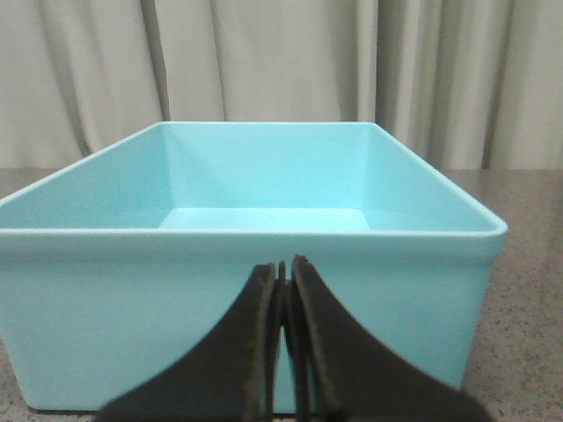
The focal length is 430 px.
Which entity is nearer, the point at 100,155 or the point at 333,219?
the point at 100,155

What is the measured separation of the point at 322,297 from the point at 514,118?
70.5 centimetres

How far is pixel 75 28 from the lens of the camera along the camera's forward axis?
0.636 m

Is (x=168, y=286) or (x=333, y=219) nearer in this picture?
(x=168, y=286)

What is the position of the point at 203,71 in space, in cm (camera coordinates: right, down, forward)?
(-11.7, -17.9, 64.6)

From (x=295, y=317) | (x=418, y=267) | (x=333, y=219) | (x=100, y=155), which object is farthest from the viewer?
(x=333, y=219)

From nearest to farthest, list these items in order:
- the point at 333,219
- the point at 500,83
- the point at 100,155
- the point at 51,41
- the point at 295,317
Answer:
the point at 295,317
the point at 100,155
the point at 333,219
the point at 51,41
the point at 500,83

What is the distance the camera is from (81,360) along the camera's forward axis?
205 millimetres

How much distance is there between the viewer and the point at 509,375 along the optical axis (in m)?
0.244

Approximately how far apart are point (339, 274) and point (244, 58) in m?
0.543

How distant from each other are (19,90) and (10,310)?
581 millimetres

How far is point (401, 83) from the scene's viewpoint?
2.225 ft

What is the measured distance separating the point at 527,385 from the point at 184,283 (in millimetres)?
194

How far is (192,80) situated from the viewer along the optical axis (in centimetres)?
64.9

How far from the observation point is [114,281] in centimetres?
18.8

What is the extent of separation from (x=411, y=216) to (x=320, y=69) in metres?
0.404

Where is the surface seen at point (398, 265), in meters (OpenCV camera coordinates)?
(0.048, 0.031, 0.181)

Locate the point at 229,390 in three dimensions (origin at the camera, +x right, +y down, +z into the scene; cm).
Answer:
(-0.7, 2.8, 6.0)

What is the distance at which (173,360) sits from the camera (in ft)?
0.669

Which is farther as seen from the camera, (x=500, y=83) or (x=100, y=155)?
(x=500, y=83)

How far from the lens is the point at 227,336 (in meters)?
0.080

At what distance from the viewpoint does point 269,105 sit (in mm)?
680

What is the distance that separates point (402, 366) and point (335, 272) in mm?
115
